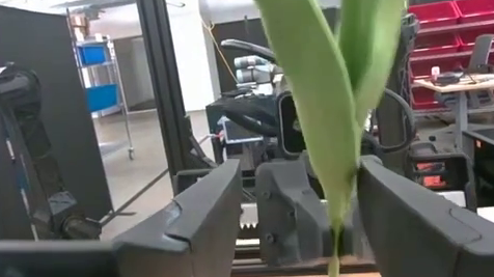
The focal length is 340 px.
Say the depth of the broad leaves at pixel (299, 82).
(A) 83 millimeters
(B) 44 millimeters
(C) 23 millimeters
A
How big is the sideways gap from the hand to the broad leaves at pixel (299, 82), and which way?
3 millimeters left.
Find the gripper-frame vertical offset from the pointing axis to the broad leaves at pixel (299, 82).
(A) 34 millimeters up
(B) 34 millimeters down
A
